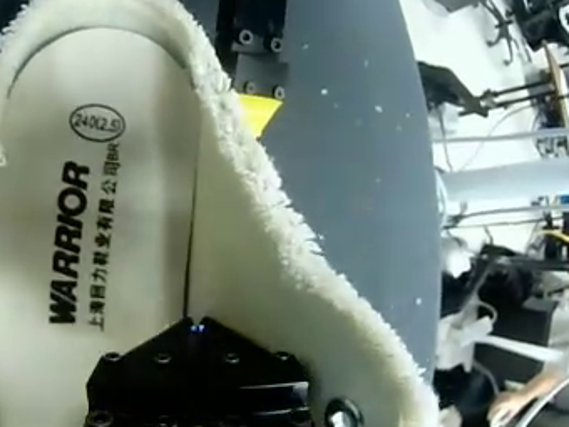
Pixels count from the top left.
Input: What is the depth value of the surface at 293,412? A rough figure will do.
Output: 7 centimeters.
Input: camera to the surface at 337,365 distance pls
A rough figure will do.
Output: I'd estimate 7 centimeters.
Input: Between the surface at 27,205 and the surface at 330,203, what's closest to the camera?
Output: It's the surface at 27,205.
Input: Straight-line distance, the surface at 293,412 to the surface at 330,203? A rough figure will do.
Output: About 13 centimeters apart.
